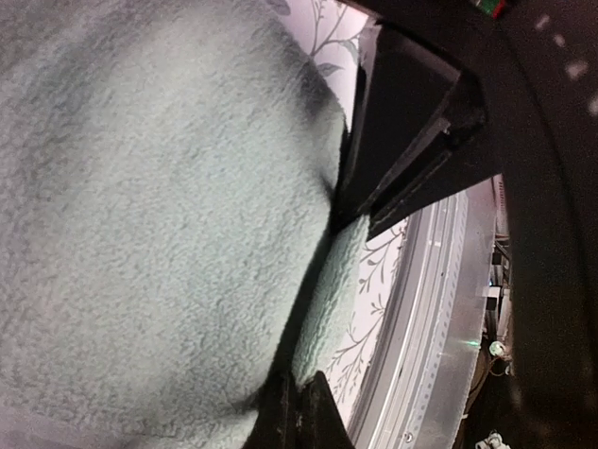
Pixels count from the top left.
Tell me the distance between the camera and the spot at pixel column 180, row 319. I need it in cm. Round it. 7 cm
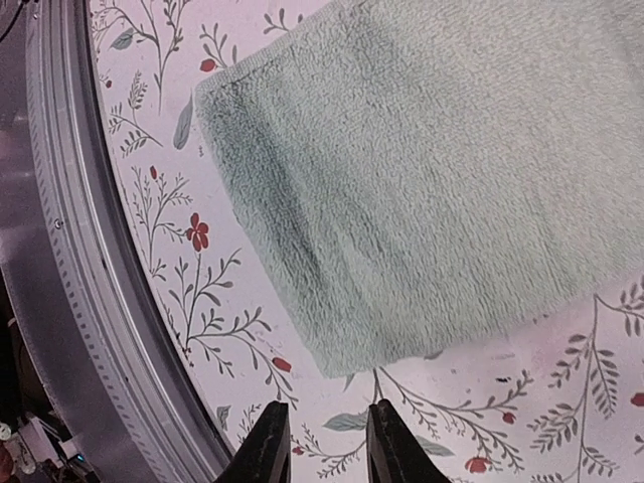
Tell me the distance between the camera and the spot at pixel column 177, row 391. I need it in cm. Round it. 23 cm
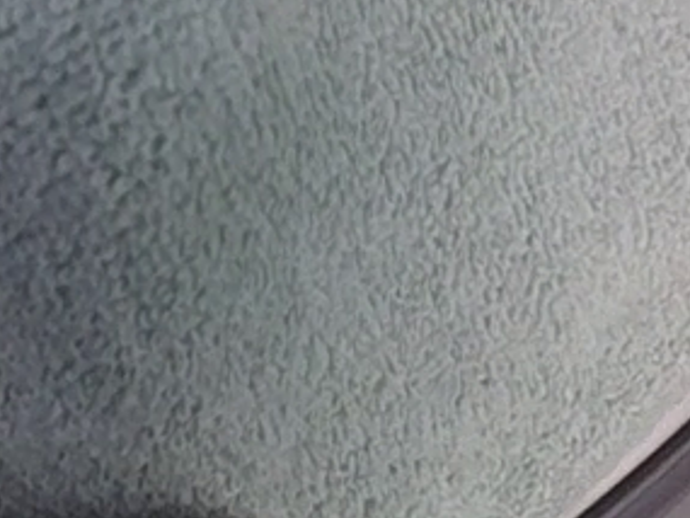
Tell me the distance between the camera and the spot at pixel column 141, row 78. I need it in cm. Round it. 7 cm
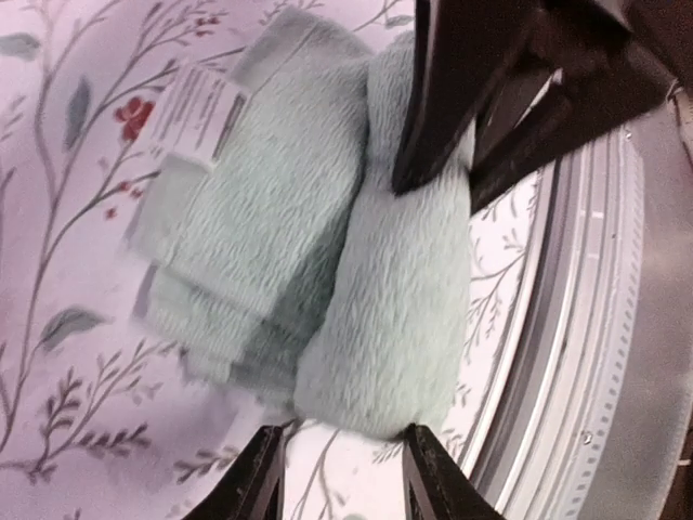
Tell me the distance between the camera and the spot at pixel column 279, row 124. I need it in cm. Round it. 11 cm
